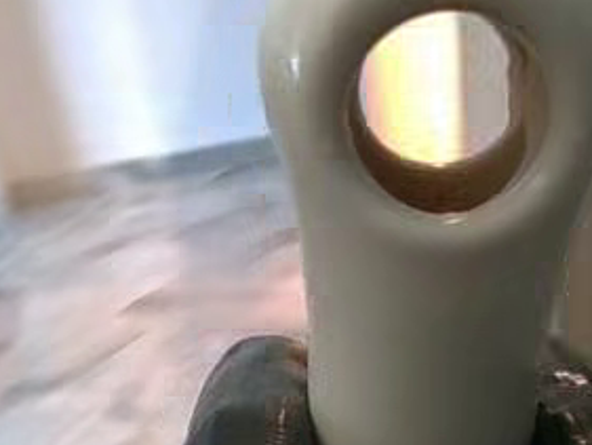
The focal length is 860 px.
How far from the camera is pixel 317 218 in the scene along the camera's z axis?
0.066m

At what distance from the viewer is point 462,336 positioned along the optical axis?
0.206 feet

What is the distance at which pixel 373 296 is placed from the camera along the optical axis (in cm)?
6.5

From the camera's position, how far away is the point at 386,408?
0.066 metres

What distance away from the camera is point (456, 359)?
0.208 feet

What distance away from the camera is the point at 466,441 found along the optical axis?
0.066 metres

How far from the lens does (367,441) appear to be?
0.223 feet

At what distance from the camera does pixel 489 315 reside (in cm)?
6.2
